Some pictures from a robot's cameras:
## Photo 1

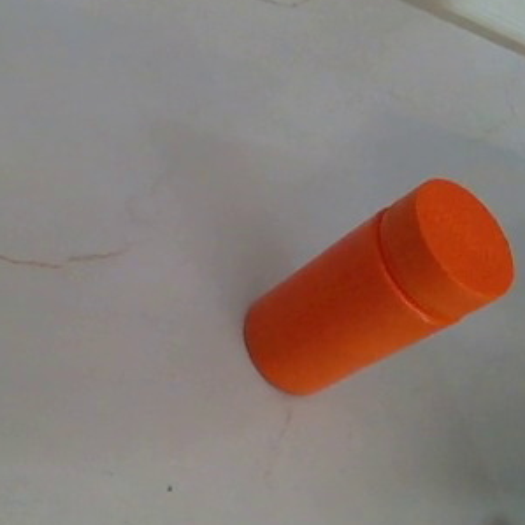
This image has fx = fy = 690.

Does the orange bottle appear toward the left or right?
right
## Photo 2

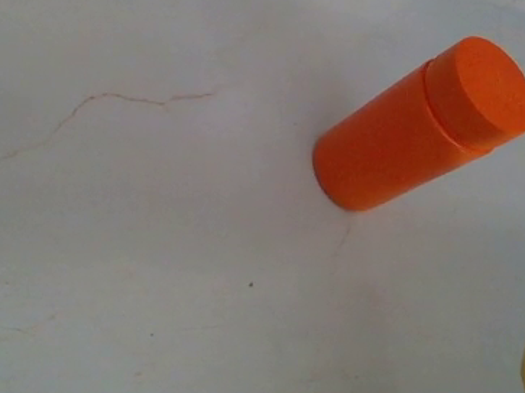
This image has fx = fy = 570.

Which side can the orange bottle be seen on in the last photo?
right
